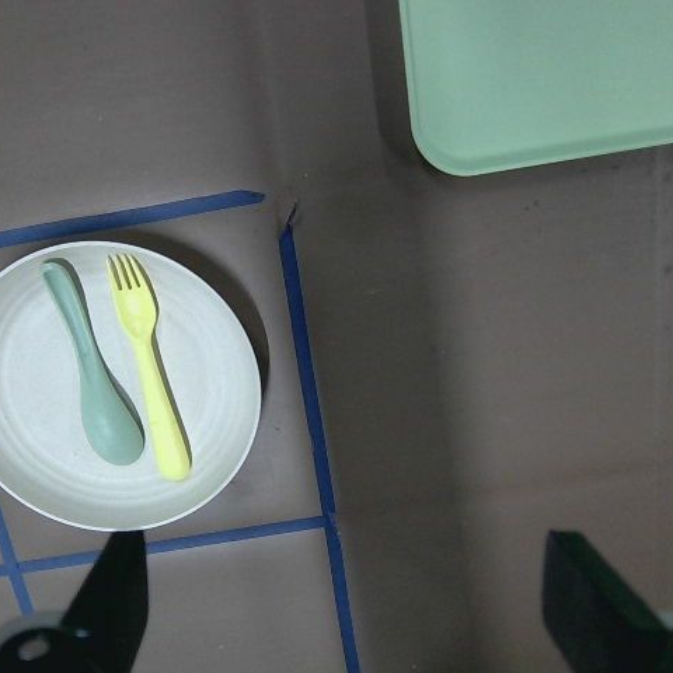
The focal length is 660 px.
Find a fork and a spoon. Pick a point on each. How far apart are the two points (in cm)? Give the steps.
Fork: pixel (131, 290), depth ≈ 41.6 cm
Spoon: pixel (110, 424), depth ≈ 44.5 cm
Gap in the image plane ≈ 9.1 cm
Depth gap = 44.5 - 41.6 = 2.9 cm
Straight-line distance = √(gap in the image plane² + depth gap²) = √(9.1² + 2.9²) = 9.6 cm
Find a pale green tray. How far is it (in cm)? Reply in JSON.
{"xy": [520, 83], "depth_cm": 39.3}
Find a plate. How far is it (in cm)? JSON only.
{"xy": [16, 386], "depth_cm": 44.4}
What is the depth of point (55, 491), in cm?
46.2
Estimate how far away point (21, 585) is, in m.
0.492
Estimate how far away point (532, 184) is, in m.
0.412
